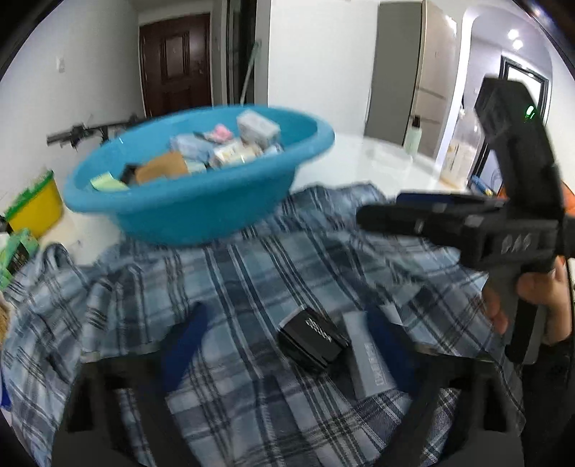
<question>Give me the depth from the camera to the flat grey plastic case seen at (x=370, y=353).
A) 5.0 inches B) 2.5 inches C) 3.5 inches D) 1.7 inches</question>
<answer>A</answer>
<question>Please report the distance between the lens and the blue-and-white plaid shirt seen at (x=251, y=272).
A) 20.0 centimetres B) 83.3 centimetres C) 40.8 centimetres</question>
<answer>A</answer>
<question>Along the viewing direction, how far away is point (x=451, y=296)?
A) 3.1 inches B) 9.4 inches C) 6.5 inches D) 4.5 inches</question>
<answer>C</answer>
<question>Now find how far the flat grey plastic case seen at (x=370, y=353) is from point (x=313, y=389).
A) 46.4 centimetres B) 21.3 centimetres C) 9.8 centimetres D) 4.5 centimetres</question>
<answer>D</answer>
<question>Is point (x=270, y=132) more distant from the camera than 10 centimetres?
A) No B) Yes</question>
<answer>B</answer>
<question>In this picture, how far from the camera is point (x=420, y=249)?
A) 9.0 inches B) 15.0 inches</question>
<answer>A</answer>
